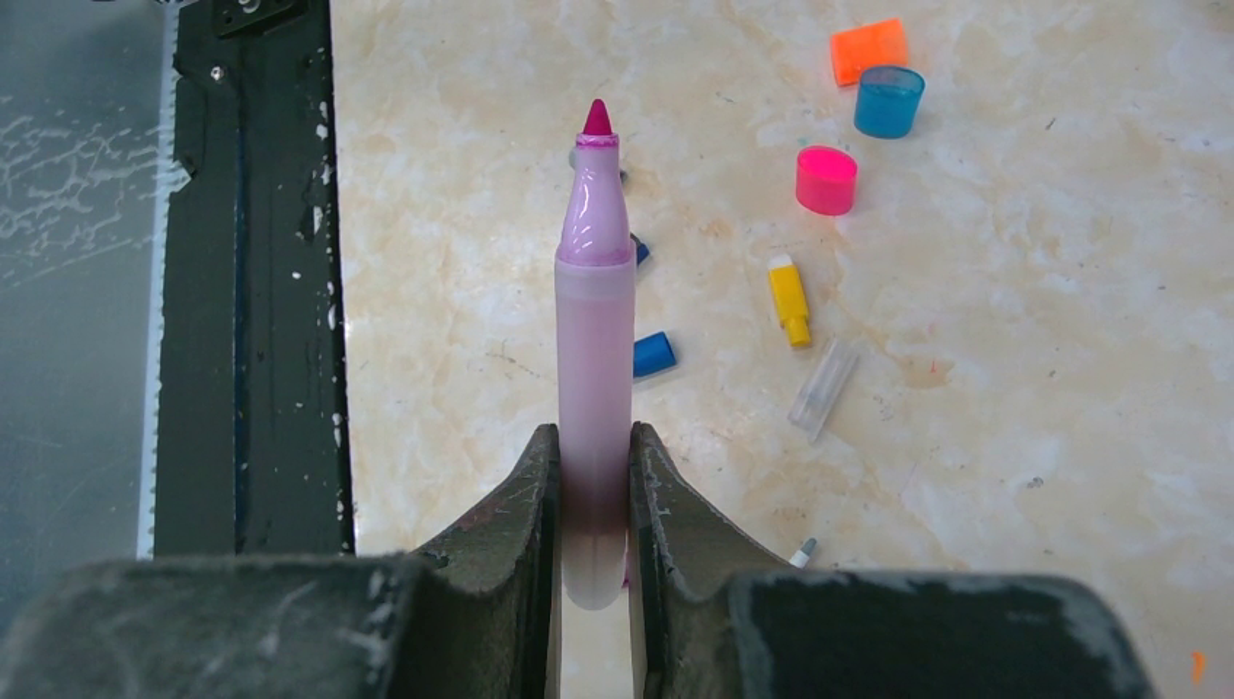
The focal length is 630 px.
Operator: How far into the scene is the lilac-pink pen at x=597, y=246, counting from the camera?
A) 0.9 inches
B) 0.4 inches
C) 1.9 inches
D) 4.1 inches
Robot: D) 4.1 inches
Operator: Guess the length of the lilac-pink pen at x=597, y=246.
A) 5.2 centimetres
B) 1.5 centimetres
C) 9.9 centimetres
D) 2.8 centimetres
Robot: C) 9.9 centimetres
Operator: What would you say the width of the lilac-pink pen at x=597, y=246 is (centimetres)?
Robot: 1.3 centimetres
